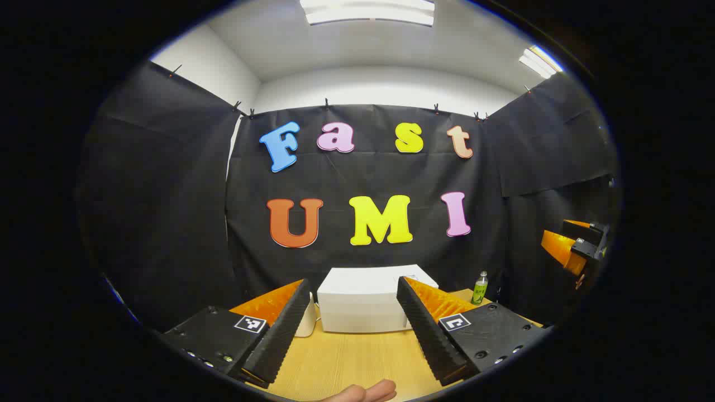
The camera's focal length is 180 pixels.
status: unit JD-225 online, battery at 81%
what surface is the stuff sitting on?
It's on a light wood-colored tabletop.

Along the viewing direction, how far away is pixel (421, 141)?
105.7 centimetres

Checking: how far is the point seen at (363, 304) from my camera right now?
49.3 centimetres

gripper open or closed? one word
Open

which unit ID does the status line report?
JD-225

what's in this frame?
A fisheye view past two black and orange gripper jaws shows a white boxy object and a green bottle on a table, with colorful letters spelling "Fast UMI" on a black backdrop.

